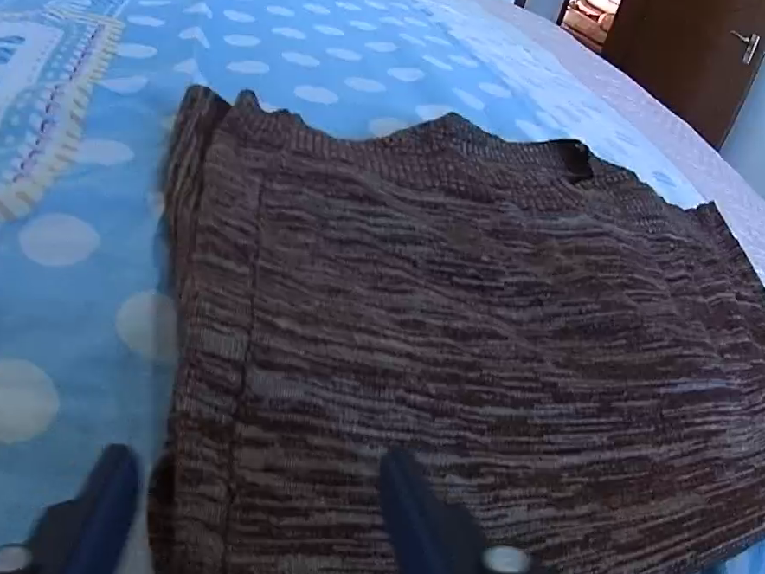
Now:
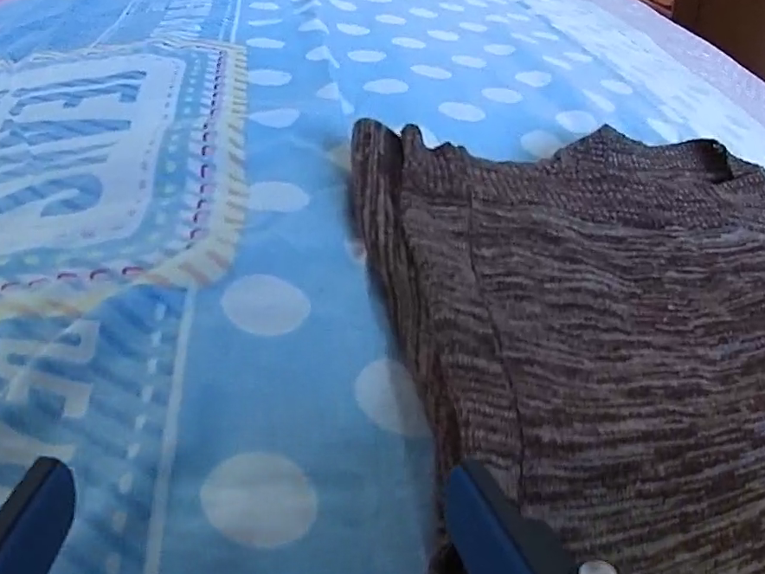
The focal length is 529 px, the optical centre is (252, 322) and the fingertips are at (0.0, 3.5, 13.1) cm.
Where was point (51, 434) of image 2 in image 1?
out of view
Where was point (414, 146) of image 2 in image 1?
[244, 106]
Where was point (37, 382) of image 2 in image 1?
out of view
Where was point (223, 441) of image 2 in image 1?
out of view
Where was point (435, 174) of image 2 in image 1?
[259, 126]
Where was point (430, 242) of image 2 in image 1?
[224, 168]
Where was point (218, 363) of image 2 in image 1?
[2, 283]
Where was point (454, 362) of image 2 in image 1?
[202, 259]
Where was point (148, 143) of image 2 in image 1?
[3, 99]
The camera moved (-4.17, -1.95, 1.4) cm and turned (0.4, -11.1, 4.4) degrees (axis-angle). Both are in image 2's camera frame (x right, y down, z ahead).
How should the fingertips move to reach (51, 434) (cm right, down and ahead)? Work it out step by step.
Match in image 1: out of view, so can't triangulate
Depth by eye ≈ 14.5 cm
Right of the camera ≈ -5.9 cm
Down from the camera ≈ 3.3 cm
From the fingertips = (right, down, depth) - fingertips = (-5.9, 3.3, 14.5) - (0.0, 3.5, 13.1) = (-5.9, -0.2, 1.4) cm
Would the fingertips close on that exact spot? no
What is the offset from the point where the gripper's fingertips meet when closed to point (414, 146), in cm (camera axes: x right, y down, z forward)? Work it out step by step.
Match in image 1: (244, 106)
Lens distortion: too large to triangulate
Depth by eye ≈ 21.8 cm
Right of the camera ≈ 7.2 cm
Down from the camera ≈ -7.8 cm
From the fingertips = (right, down, depth) - fingertips = (7.2, -7.8, 21.8) - (0.0, 3.5, 13.1) = (7.2, -11.3, 8.7) cm
Would the fingertips close on that exact spot? no
